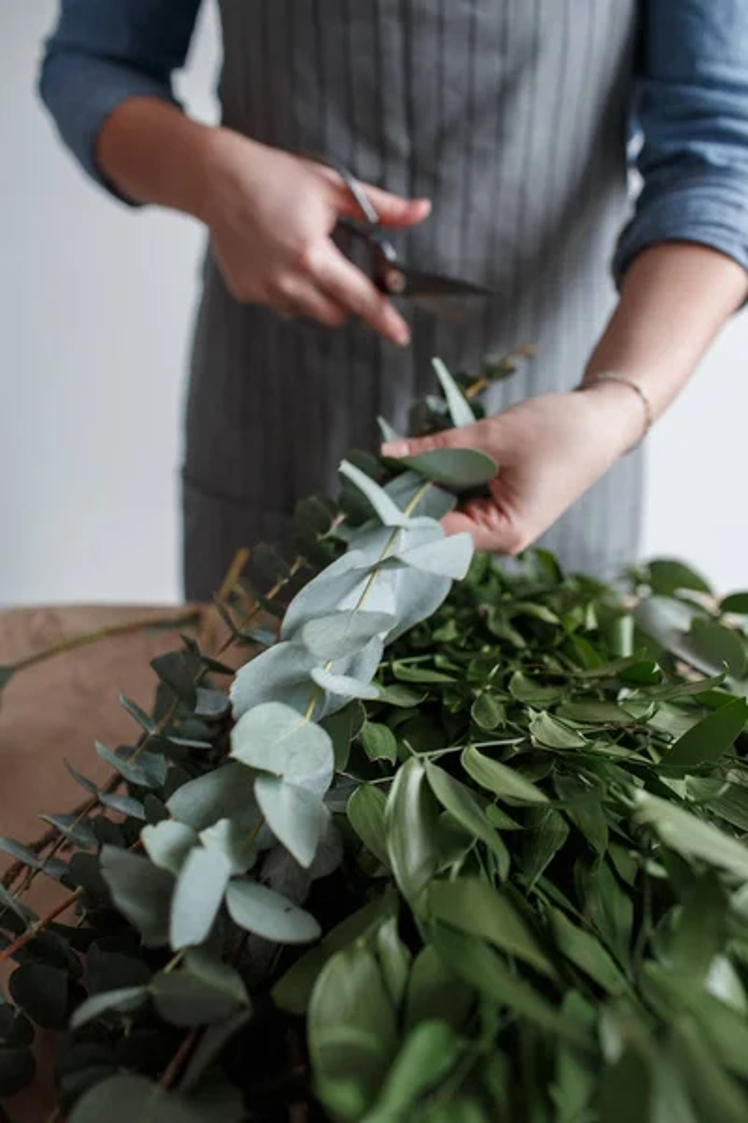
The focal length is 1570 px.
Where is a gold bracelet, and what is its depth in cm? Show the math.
Location: (634, 388)
Edges: (601, 373), (653, 416)
Span in pixels = √((653 - 601)² + (416 - 373)²) = 67 px
True span ≈ 4.3 cm
Distance from the camera = focal length · true span / span in pixels = 1570 · 4.3 / 67 = 100.8 cm
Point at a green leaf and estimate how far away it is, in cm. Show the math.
Location: (350, 1030)
Edges: (346, 1116), (352, 947)
Span in pixels = √((352 - 346)² + (1116 - 947)²) = 169 px
True span ≈ 6.8 cm
Distance from the camera = focal length · true span / span in pixels = 1570 · 6.8 / 169 = 63.2 cm
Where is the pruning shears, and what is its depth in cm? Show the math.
Location: (391, 261)
Edges: (315, 158), (447, 306)
Span in pixels = √((447 - 315)² + (306 - 158)²) = 198 px
True span ≈ 14.0 cm
Distance from the camera = focal length · true span / span in pixels = 1570 · 14.0 / 198 = 111.0 cm
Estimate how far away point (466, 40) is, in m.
1.12
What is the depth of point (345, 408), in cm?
124.2
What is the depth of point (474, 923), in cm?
64.1
